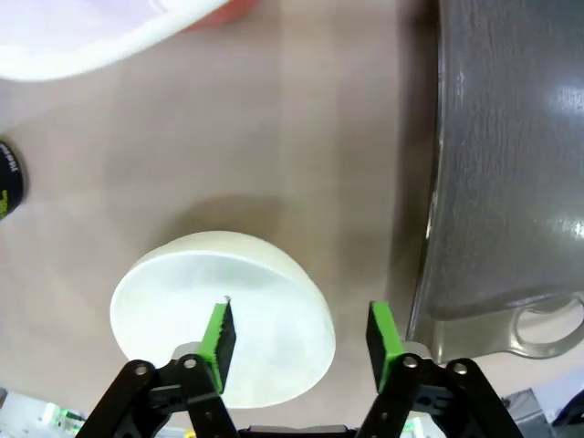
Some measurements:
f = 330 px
What is the distance between the camera and the tray located at x=511, y=182? Reply in plain English. -> The depth at the tray located at x=511, y=182 is 0.160 metres.
What is the distance between the camera and the point at x=540, y=245? Reply in plain English. -> The depth at the point at x=540, y=245 is 0.182 metres.
What is the distance between the camera and the point at x=535, y=132? Reply in plain English. -> The depth at the point at x=535, y=132 is 0.146 metres.
